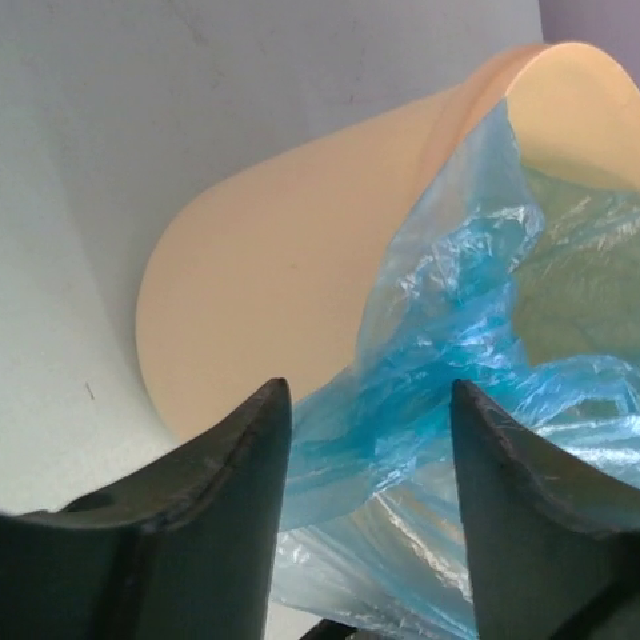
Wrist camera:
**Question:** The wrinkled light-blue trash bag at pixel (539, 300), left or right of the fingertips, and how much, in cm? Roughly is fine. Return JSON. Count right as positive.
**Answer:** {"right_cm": 9}

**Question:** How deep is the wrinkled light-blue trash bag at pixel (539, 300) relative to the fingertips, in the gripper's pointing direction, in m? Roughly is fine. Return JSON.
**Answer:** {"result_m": 0.12}

